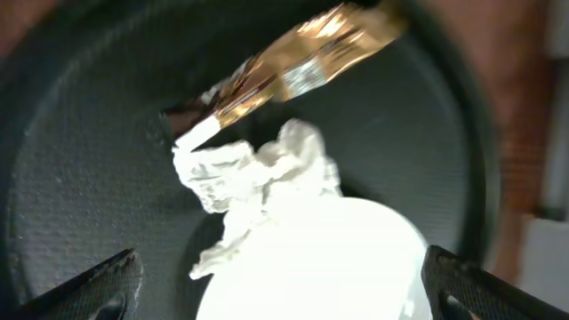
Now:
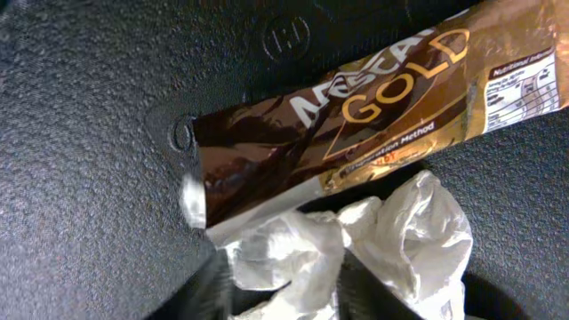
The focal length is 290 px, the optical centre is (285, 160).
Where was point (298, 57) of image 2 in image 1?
[205, 79]
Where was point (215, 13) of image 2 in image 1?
[161, 66]
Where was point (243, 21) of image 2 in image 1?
[175, 67]
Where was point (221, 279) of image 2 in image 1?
on the gripper
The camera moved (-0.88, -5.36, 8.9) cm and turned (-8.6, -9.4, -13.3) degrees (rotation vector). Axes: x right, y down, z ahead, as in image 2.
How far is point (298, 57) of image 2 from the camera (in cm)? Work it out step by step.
Same point in image 1: (205, 79)
Lens distortion: small
Corrected for the turn = (205, 79) rotated by (8.6, 9.4, 13.3) degrees = (277, 21)
Shift in y = 21 - 57 = -36 px
Pixels from centre = 21 - 160 = -139 px
Depth = (focal length * move down - pixels from centre * move ahead) / shift = (290 * (-5.36) - (-139) * 8.9) / (-36) = (-1554.4 - (-1237.1)) / (-36) = -317.3 / (-36) = 8.8 cm
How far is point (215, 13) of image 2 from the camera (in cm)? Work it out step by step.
Same point in image 1: (161, 66)
Lens distortion: small
Corrected for the turn = (161, 66) rotated by (8.6, 9.4, 13.3) degrees = (237, 0)
Shift in x = 237 - 215 = 22 px
Pixels from centre = 237 - 285 = -48 px
Depth = (focal length * move right - pixels from centre * move ahead) / shift = (290 * (-0.88) - (-48) * 8.9) / 22 = (-255.2 - (-427.2)) / 22 = 172 / 22 = 7.8 cm
